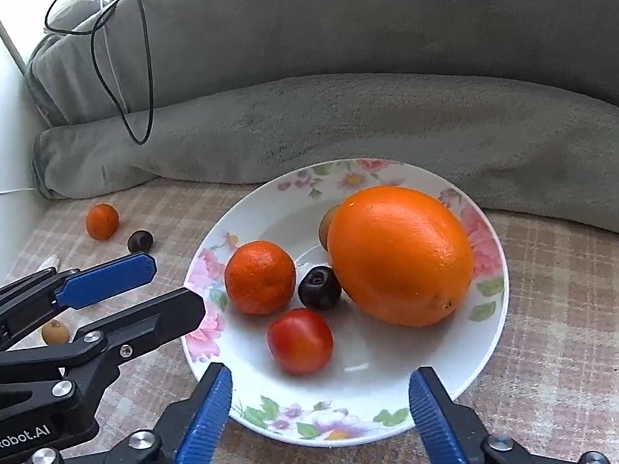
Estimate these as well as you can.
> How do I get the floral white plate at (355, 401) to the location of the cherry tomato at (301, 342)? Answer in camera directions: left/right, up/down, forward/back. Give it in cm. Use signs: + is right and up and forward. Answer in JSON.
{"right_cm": -2.5, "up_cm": 2.6, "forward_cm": 1.2}
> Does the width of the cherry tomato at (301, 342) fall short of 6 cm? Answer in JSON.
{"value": true}
